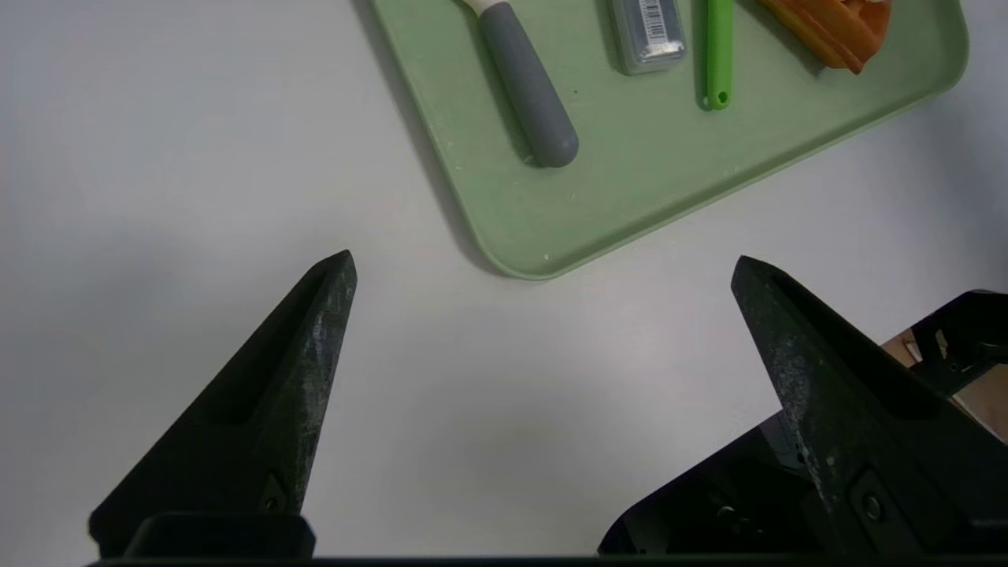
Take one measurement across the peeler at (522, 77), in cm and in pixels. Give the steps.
True span ≈ 2.3 cm
Edges: (502, 87), (544, 67)
Apparent span = sqrt((544 - 502)^2 + (87 - 67)^2) = 47 px
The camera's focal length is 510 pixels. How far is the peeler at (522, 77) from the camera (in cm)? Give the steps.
Distance = focal length * true span / apparent span = 510 * 2.3 / 47 = 25.0 cm
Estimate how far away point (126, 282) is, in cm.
22.3
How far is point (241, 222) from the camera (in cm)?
23.6
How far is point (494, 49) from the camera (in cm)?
25.9
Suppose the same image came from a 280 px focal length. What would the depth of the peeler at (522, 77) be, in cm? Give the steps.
Distance = focal length * true span / apparent span = 280 * 2.3 / 47 = 13.7 cm
